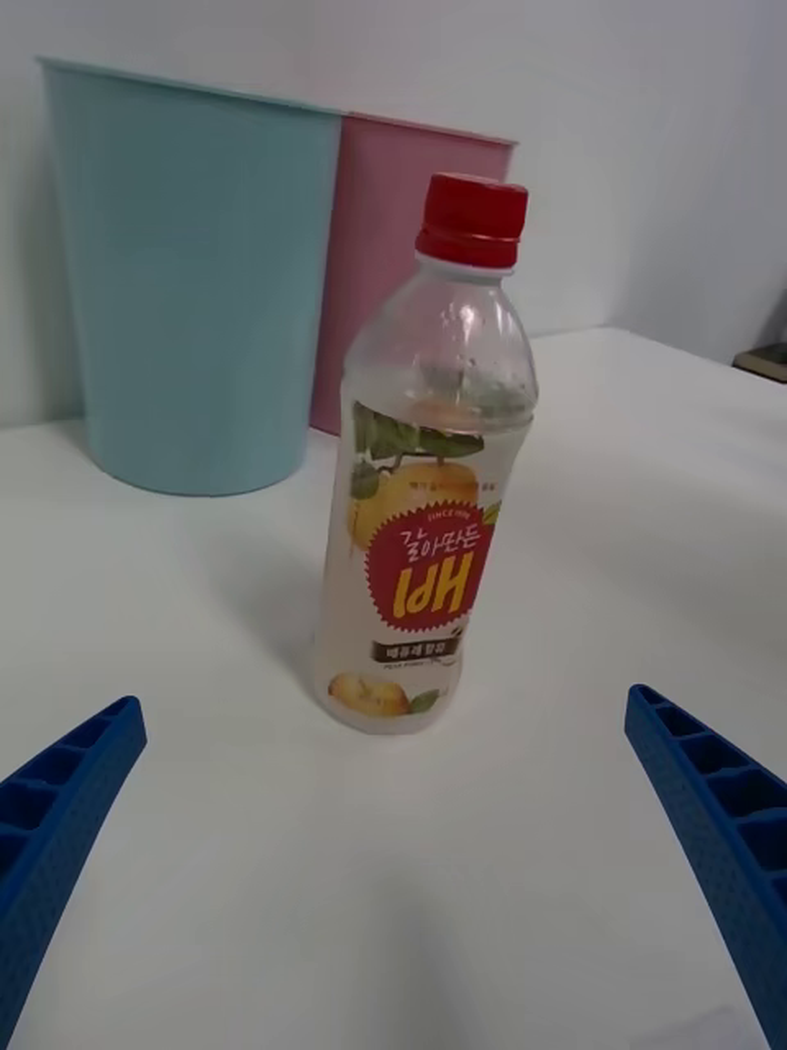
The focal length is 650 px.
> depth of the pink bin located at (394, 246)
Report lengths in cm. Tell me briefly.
The pink bin located at (394, 246) sits about 43.8 centimeters away.
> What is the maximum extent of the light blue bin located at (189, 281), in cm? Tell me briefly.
I'd guess 22.2 centimeters.
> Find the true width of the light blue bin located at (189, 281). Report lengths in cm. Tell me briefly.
Probably around 14.6 centimeters.
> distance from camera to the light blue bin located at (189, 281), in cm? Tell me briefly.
34.3 centimeters.
